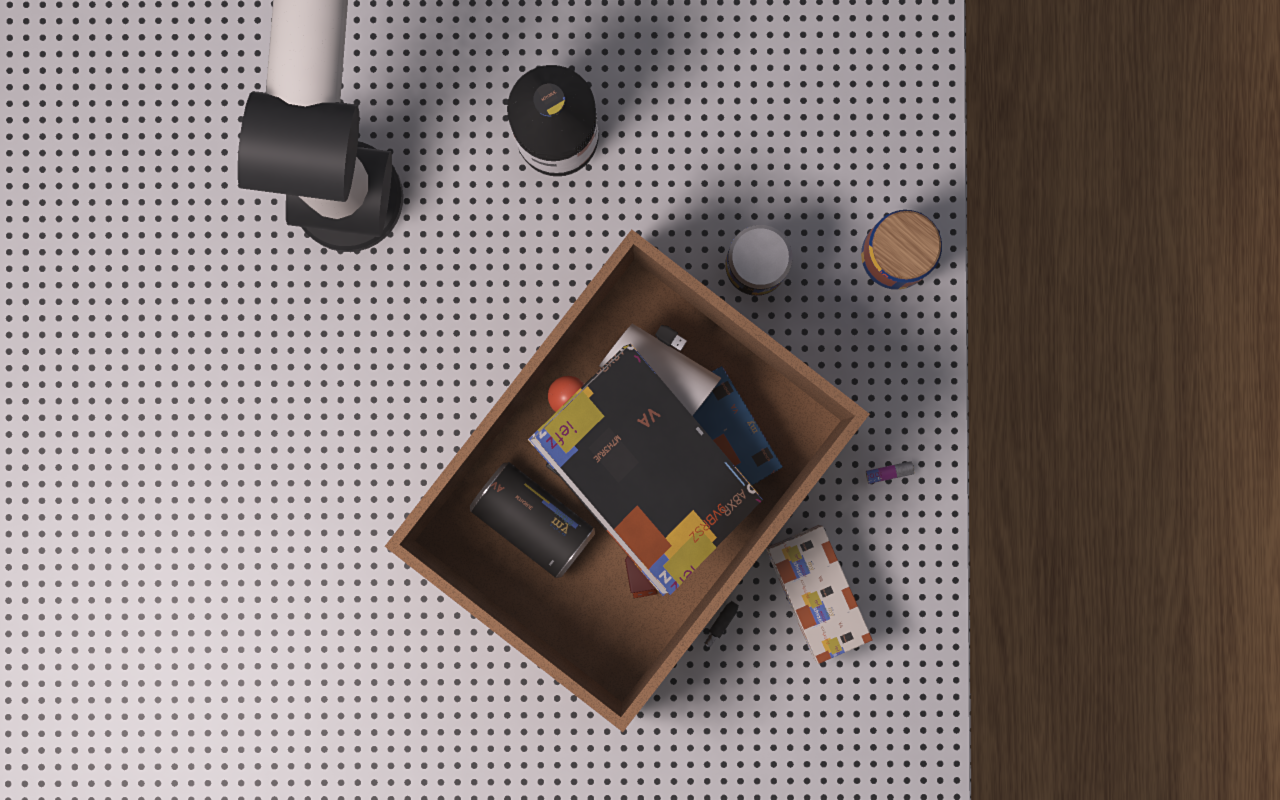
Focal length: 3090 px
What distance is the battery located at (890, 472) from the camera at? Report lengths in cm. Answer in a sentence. Its depth is about 327 centimetres.
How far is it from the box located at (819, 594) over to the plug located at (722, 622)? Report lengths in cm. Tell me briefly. Straight line: 12 centimetres.
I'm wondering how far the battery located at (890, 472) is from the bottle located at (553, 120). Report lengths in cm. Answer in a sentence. The distance is about 56 centimetres.
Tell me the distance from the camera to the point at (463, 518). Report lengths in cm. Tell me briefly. Close to 328 centimetres.
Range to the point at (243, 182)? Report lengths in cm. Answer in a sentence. Its depth is about 279 centimetres.
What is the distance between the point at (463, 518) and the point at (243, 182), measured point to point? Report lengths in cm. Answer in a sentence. I'd say 61 centimetres.
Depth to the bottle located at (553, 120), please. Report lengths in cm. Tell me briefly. Close to 302 centimetres.
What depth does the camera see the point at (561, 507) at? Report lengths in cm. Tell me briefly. 324 centimetres.
